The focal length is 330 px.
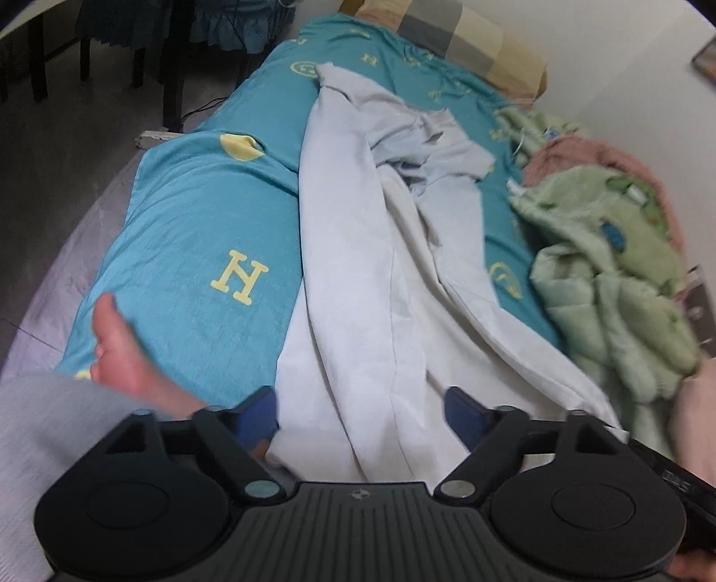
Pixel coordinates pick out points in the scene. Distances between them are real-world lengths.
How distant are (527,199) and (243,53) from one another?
1.00 m

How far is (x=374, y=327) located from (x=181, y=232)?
222 millimetres

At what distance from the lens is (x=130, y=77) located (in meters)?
0.82

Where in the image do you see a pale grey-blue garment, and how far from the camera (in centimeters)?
(371,250), 35.8 centimeters

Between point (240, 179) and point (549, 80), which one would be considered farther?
point (549, 80)

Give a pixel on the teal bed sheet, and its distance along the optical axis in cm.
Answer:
(193,223), 31.1 cm

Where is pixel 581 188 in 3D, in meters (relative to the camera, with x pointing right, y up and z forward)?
(0.437, 0.247, 0.526)

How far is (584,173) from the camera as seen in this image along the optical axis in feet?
1.73

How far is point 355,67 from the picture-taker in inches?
23.03

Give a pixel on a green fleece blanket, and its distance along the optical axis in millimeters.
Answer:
(617, 268), 454 millimeters

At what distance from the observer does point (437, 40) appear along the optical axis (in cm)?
77.6

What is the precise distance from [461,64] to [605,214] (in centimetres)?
72.5

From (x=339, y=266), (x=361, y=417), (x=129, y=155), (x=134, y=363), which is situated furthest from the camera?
(x=129, y=155)

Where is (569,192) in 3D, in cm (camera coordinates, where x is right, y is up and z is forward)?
(41.4, 23.9, 54.2)

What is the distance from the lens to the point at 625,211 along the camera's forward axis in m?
0.45

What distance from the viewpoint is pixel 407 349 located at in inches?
12.52

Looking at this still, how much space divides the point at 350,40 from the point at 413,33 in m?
0.27

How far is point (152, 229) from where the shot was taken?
0.972ft

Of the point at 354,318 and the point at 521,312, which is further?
the point at 521,312

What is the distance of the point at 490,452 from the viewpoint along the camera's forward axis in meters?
0.07
